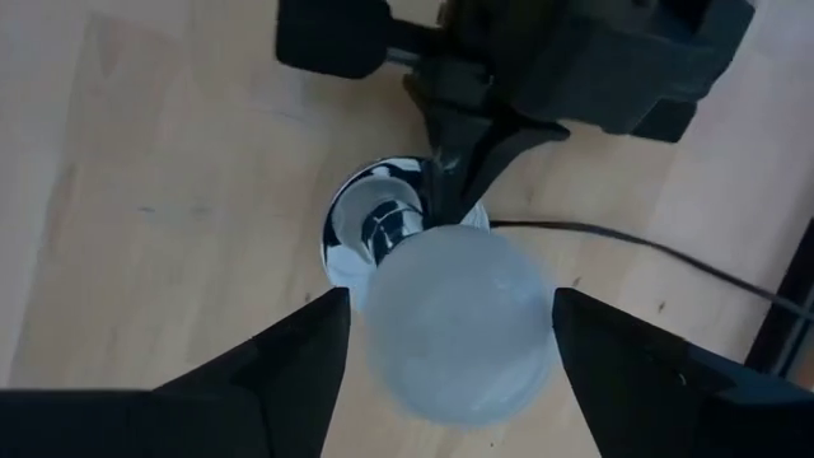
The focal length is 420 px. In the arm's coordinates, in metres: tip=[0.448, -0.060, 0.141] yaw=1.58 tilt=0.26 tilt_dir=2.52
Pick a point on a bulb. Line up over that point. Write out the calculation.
Bulb: pixel (461, 323)
Going straight down, the gripper lands at: (449, 301)
Offset right in the image ≈ 0.003 m
Offset up in the image ≈ -0.006 m
Image right, in the arm's axes = (cos(yaw), sin(yaw)) = (cos(1.58), sin(1.58)) = (-0.009, 1.000)
Image up, in the arm's axes = (-sin(yaw), cos(yaw)) = (-1.000, -0.009)
Move = offset right · image right + offset up · image up = 0.003 · (-0.009, 1.000) + (-0.006) · (-1.000, -0.009) = (0.006, 0.003) m
New position = tip + move = (0.448, -0.060) + (0.006, 0.003) = (0.454, -0.057) m
Distance to move = √(0.006² + 0.003²) = 0.007 m
Lined up before the move (within 0.02 m)? 0.007 < 0.02, so yes
